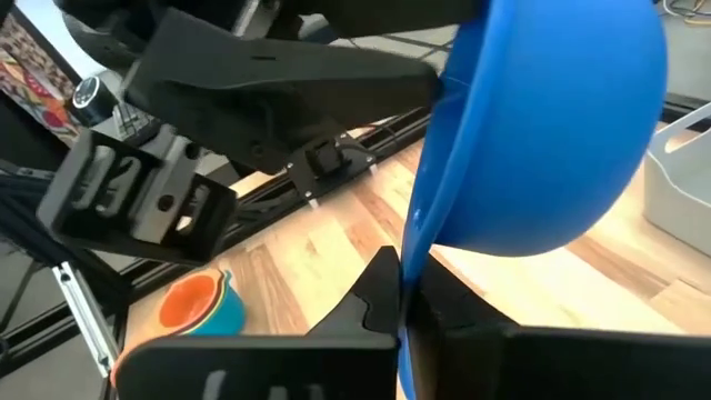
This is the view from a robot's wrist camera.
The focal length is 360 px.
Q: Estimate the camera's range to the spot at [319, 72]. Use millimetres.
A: Depth: 114 millimetres.
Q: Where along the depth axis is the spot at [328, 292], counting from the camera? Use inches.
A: Depth: 16.3 inches.
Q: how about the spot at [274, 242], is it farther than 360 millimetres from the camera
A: yes
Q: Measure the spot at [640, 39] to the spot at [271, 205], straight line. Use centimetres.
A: Roughly 51.3 centimetres.
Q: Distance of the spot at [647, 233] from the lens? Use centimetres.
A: Roughly 34.0 centimetres from the viewpoint.
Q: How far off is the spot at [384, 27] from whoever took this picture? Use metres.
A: That's 0.105 metres.
